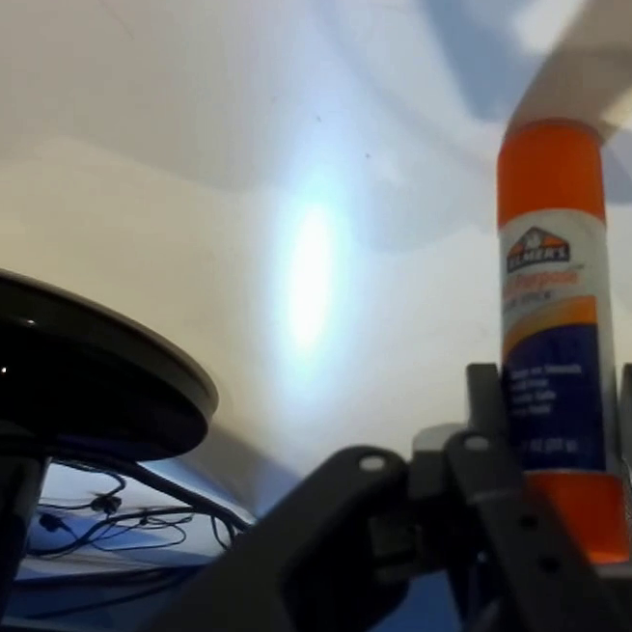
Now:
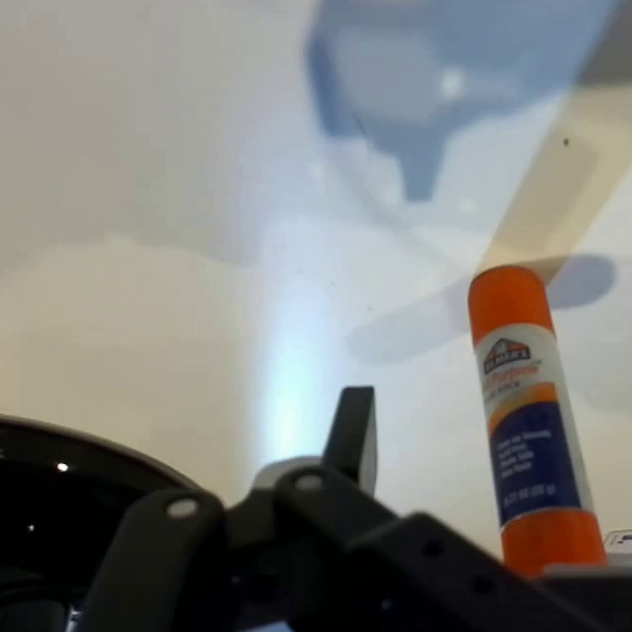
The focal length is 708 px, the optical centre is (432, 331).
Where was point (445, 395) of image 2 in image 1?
[467, 279]
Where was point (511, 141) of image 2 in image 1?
out of view
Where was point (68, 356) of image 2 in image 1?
[22, 198]
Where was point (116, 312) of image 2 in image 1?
[67, 148]
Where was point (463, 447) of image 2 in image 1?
[486, 338]
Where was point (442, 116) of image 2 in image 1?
out of view
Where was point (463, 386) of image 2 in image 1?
[489, 271]
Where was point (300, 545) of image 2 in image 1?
on the gripper
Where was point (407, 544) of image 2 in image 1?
on the gripper
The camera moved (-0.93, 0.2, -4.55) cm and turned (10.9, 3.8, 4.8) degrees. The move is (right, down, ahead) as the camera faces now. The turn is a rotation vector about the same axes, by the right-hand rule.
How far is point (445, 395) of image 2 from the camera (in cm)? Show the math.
In image 1: (467, 279)
Lens distortion: small
With the camera's turn undone = (467, 279) rotated by (-10.9, -3.8, -4.8) degrees = (421, 413)
Shift in x = 421 - 445 = -24 px
Pixels from centre = 421 - 432 = -11 px
Depth = (focal length · move right - pixels from centre · move ahead) / shift = (708 · (-0.93) - (-11) · (-4.55)) / (-24) = (-658.44 - 50.05) / (-24) = -708.49 / (-24) = 29.5 cm
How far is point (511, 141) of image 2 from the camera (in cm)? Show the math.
In image 1: out of view, so can't triangulate
Depth by eye ≈ 19.5 cm
